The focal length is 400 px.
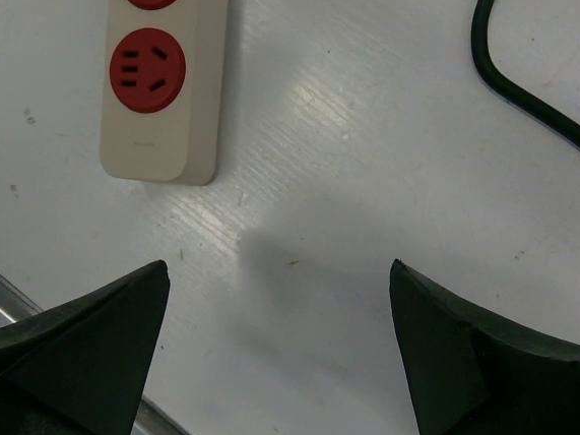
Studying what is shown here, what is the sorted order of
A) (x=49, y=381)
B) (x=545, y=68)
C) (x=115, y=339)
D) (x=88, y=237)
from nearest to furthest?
(x=49, y=381)
(x=115, y=339)
(x=545, y=68)
(x=88, y=237)

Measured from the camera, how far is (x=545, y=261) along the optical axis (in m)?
0.185

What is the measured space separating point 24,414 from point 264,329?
0.139m

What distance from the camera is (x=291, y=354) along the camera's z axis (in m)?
0.203

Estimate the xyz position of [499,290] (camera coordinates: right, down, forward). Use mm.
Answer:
(100, 35, 188)

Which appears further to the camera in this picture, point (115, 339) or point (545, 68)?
point (545, 68)

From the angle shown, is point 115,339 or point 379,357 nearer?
point 115,339

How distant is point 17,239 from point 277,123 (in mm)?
160

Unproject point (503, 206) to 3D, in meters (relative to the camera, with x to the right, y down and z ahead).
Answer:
(0.100, -0.005, 0.187)

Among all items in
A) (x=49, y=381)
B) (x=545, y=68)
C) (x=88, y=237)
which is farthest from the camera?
(x=88, y=237)

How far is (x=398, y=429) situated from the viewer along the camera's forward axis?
0.647 ft

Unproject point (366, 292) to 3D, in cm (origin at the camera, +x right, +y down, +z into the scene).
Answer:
(3.8, 3.7, 19.7)

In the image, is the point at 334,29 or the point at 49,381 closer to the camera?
the point at 49,381

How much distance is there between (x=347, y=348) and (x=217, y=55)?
0.157m

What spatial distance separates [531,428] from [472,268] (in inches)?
5.45

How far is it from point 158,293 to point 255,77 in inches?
4.61

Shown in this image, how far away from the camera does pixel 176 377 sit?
212 mm

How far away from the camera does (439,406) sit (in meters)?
0.097

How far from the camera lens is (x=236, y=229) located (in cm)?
20.5

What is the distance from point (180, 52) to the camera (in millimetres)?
171

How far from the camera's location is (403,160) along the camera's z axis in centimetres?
19.2

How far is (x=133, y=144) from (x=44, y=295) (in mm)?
110

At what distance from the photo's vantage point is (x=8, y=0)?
0.217m
